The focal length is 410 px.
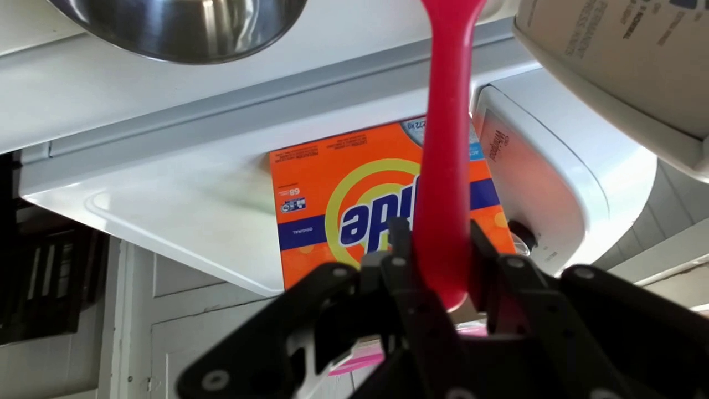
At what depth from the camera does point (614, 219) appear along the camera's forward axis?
1.326ft

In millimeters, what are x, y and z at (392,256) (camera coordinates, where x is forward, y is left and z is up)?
(130, -11, -18)

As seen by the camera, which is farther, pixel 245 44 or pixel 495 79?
pixel 495 79

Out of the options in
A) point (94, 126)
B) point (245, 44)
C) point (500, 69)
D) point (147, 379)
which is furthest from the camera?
point (147, 379)

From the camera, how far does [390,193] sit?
411 millimetres

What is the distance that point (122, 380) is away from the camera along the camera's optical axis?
4.331 feet

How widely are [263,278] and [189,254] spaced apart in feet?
0.861

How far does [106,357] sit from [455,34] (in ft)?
5.097

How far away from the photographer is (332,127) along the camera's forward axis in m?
0.427

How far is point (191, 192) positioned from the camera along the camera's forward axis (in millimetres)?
510

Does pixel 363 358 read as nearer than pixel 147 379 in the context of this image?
Yes

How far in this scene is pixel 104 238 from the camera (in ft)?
4.952

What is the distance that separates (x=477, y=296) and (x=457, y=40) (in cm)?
9.8

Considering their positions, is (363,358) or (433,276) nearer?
(433,276)

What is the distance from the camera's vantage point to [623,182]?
0.379 meters

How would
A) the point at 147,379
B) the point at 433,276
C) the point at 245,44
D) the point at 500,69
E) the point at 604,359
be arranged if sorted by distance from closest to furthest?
the point at 604,359 < the point at 433,276 < the point at 245,44 < the point at 500,69 < the point at 147,379

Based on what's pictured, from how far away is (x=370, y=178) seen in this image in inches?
16.52

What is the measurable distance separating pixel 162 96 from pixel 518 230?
1.436 ft

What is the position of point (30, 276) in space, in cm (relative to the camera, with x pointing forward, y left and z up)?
(144.5, 116.3, -26.9)

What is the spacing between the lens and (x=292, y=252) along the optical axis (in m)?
0.403

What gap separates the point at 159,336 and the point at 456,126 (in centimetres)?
150.6

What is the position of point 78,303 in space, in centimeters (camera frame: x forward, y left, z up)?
(135.8, 93.0, -34.3)

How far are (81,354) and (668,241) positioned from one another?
5.490 feet
